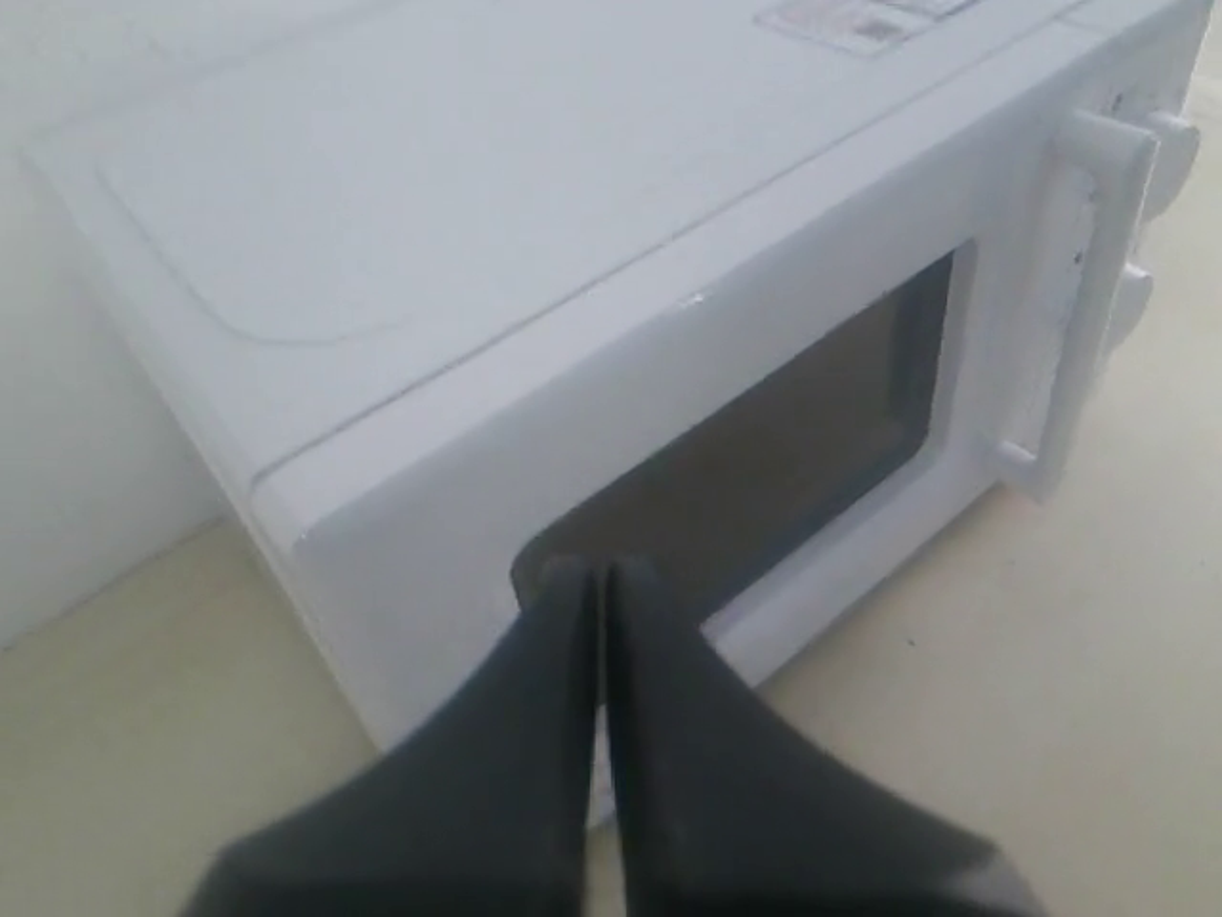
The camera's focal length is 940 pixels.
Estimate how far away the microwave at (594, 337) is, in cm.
35.2
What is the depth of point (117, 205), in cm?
38.1
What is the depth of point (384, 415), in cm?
26.6
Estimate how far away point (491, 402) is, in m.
0.267
